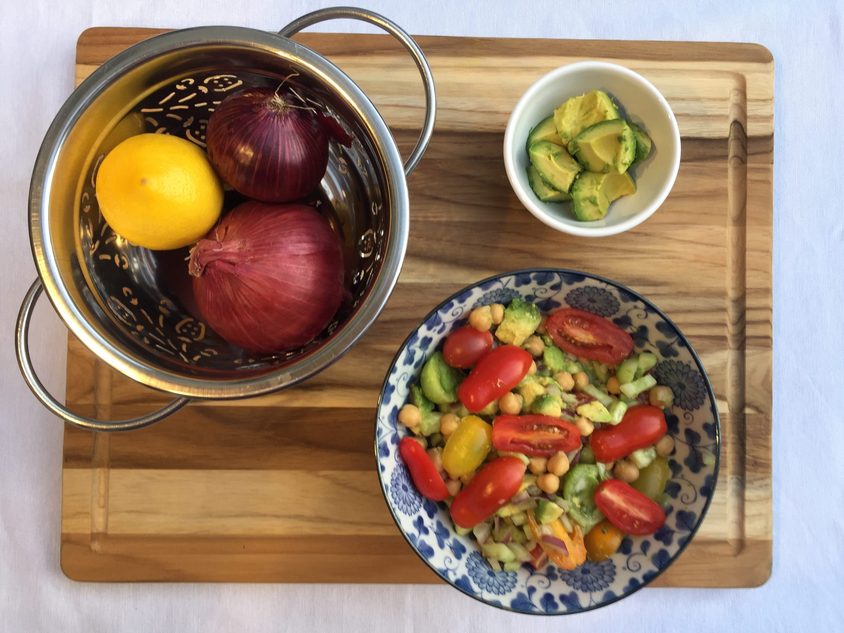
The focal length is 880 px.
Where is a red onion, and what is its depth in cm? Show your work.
Position in the image: (267, 276)
Edge pixels: (202, 311), (338, 239)
Size in pixels = √((338 - 202)² + (311 - 239)²) = 154 px
Actual size ≈ 8.2 cm
Depth = focal length × actual size / size in pixels = 880 × 8.2 / 154 = 46.9 cm
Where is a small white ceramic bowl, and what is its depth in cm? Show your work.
Position in the image: (630, 109)
Edge pixels: (522, 97), (669, 188)
Size in pixels = √((669 - 522)² + (188 - 97)²) = 173 px
Actual size ≈ 10.3 cm
Depth = focal length × actual size / size in pixels = 880 × 10.3 / 173 = 52.4 cm
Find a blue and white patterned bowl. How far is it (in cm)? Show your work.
Position in the image: (633, 549)
Edge pixels: (471, 595), (648, 301)
Size in pixels = √((648 - 471)² + (595 - 301)²) = 343 px
Actual size ≈ 20.2 cm
Depth = focal length × actual size / size in pixels = 880 × 20.2 / 343 = 51.8 cm
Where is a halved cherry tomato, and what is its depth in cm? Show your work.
Position in the image: (534, 435)
Edge pixels: (492, 432), (580, 438)
Size in pixels = √((580 - 492)² + (438 - 432)²) = 88 px
Actual size ≈ 5.2 cm
Depth = focal length × actual size / size in pixels = 880 × 5.2 / 88 = 52.0 cm
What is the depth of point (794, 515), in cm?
62.5
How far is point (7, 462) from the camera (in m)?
0.60
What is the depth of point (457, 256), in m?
0.56
